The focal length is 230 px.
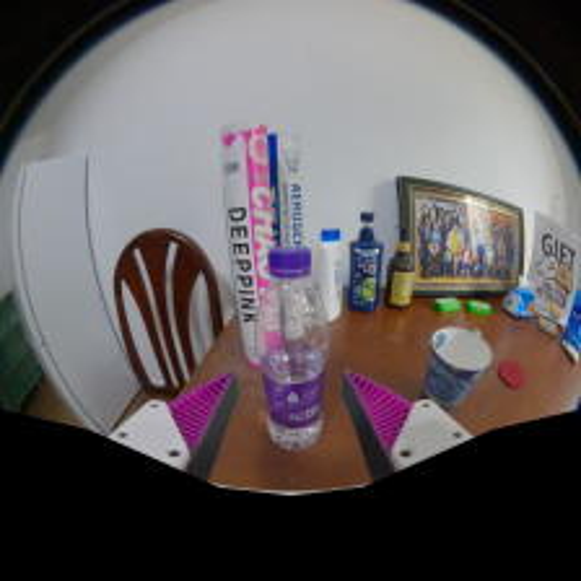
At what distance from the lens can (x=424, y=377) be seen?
1.028 feet

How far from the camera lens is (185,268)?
1.966 feet

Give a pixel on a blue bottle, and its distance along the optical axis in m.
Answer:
(367,268), 0.493 m

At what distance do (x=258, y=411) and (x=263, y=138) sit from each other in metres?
0.375

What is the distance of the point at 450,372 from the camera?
0.198m

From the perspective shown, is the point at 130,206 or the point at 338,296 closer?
the point at 338,296

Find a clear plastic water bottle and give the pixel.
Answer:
[291, 351]

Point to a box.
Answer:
(556,278)

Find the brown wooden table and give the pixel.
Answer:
(483,405)

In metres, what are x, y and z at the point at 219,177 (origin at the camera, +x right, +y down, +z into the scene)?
(-0.222, -0.341, 0.608)

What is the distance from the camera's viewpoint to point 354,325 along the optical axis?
0.489 metres

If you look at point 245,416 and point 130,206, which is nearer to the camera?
point 245,416

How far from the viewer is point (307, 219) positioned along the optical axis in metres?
0.636

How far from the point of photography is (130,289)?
1.948ft

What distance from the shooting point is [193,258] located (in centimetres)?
57.4

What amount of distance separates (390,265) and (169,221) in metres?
0.697

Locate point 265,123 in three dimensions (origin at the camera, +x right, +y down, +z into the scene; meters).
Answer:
(-0.077, -0.489, 0.531)

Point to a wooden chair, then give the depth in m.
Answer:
(167, 307), 0.636 m

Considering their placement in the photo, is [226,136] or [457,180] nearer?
[226,136]

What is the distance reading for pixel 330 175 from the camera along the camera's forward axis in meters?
0.581

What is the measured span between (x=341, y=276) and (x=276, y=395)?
0.355 m

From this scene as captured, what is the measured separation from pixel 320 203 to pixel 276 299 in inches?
20.64
